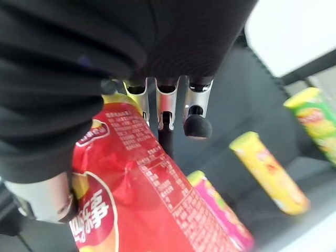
### Is the point at (114,121) nearer to the point the photo was taken from than the point at (144,223)?
No

### is the point at (218,130) further away than 44 inches from cam
No

### Depth to the point at (191,217), please. I need it in inches. Round it. Say it as you would aloud.
Four inches

### What distance is there between the point at (218,130) and the point at (232,82)? I need it in inches. Round it. Say it as you would aloud.
Six inches

### Can you tell how far the point at (101,123) is from the camera? I need it in inches. Round it. Say it as you would aloud.
Four inches

